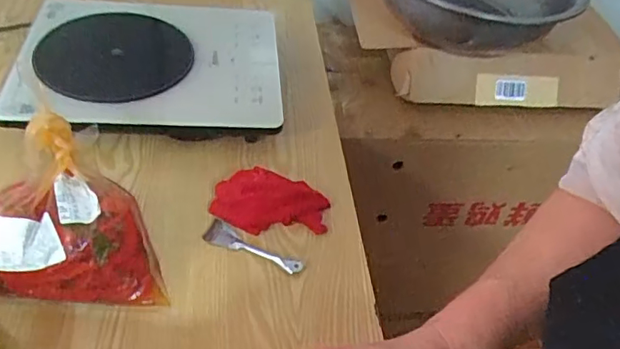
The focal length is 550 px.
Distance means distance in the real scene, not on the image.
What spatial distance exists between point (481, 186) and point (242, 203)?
0.500 m

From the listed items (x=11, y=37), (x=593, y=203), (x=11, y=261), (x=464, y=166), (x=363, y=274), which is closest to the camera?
(x=593, y=203)

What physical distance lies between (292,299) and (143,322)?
15.4cm

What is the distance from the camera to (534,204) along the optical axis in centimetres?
101.3

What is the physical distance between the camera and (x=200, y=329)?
554 millimetres

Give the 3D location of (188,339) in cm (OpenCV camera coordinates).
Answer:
(-12.2, 16.5, 54.5)

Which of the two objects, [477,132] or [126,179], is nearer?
[126,179]

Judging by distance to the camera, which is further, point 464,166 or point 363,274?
point 464,166

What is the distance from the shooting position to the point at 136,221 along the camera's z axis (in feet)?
1.828

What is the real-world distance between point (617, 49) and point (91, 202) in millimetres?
876

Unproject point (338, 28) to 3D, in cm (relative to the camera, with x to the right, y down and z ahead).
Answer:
(5.5, -28.6, 107.1)

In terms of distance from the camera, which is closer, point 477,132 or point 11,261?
point 11,261

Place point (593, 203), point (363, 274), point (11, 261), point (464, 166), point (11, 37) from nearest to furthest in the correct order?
point (593, 203), point (11, 261), point (363, 274), point (11, 37), point (464, 166)

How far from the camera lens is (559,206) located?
0.396 metres

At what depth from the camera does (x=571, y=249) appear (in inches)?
14.31

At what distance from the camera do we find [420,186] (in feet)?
3.068

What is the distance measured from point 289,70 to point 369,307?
0.427 meters

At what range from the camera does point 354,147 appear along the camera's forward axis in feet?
2.750

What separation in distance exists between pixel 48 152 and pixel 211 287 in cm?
22.2

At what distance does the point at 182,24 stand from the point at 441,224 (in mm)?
574

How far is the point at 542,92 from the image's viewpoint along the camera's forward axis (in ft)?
3.011

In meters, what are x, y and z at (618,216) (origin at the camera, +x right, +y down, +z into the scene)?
(0.197, 0.027, 0.351)

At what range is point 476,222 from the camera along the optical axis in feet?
3.397
